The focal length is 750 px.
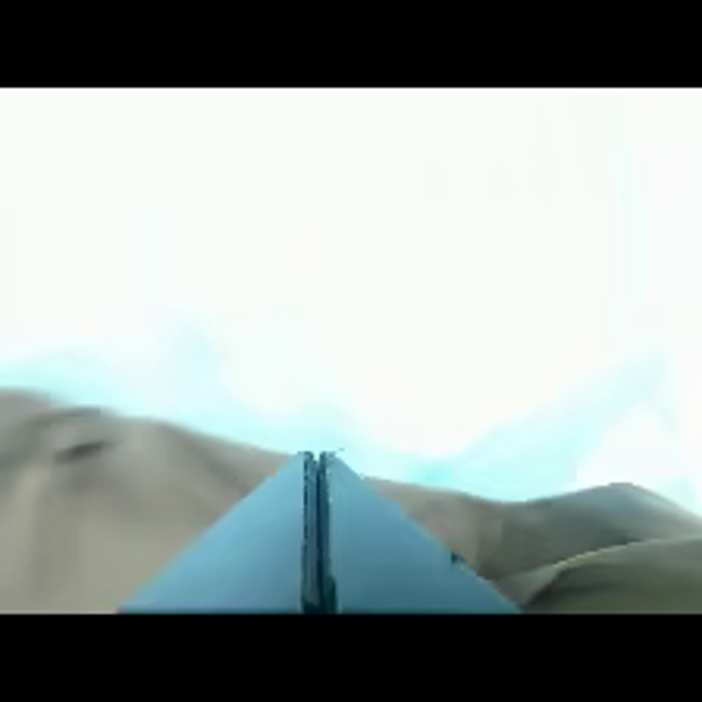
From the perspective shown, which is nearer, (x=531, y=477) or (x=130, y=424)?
(x=130, y=424)

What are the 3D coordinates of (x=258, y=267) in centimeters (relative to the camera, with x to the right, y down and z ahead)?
(-4.1, -5.8, 45.5)

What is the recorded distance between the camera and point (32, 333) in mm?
368

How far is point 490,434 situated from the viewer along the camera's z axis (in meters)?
0.596

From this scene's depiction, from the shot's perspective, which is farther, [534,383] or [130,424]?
[534,383]

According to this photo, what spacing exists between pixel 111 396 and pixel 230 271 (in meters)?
0.103

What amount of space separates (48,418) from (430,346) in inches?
11.23

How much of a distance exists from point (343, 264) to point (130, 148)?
160mm

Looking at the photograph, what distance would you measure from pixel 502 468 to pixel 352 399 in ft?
0.563

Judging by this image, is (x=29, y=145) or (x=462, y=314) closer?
(x=29, y=145)

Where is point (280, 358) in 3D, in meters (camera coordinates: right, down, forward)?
(-0.029, -0.003, 0.465)

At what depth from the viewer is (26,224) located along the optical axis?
0.363m

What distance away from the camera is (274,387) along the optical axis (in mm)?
462

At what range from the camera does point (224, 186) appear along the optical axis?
439 millimetres

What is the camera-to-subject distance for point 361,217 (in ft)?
1.677

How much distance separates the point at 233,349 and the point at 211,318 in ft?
0.076

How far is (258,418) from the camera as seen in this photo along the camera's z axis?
1.489 feet

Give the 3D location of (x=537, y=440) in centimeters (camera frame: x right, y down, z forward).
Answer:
(17.8, 6.5, 63.7)

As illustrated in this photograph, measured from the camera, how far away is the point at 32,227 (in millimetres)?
366

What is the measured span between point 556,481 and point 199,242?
39.1 centimetres

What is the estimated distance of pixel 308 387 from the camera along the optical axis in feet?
1.573
